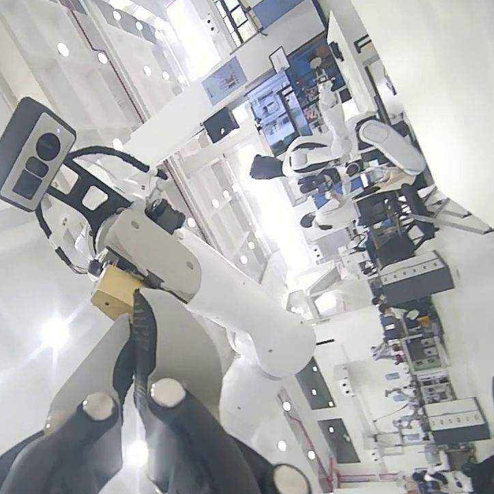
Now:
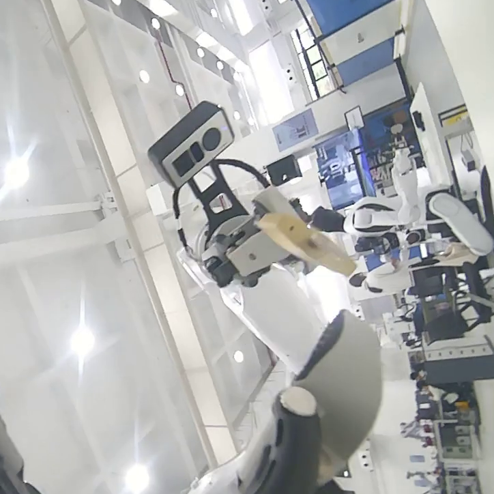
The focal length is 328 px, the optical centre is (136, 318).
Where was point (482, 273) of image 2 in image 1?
[420, 192]
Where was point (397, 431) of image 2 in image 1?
[369, 355]
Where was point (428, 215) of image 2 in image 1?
[360, 145]
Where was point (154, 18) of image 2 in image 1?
out of view
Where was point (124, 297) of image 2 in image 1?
[88, 281]
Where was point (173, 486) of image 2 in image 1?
hidden
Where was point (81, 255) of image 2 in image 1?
[35, 247]
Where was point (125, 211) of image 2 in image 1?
hidden
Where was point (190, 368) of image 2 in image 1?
hidden
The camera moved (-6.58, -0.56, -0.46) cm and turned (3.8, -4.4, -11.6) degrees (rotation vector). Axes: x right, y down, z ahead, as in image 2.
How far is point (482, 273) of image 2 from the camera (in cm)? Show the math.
Same point in image 1: (420, 192)
Lens distortion: too large to triangulate
Estimated depth ≈ 239.6 cm
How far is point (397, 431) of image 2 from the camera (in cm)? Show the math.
Same point in image 1: (369, 355)
Lens distortion: too large to triangulate
Estimated depth ≈ 561.7 cm
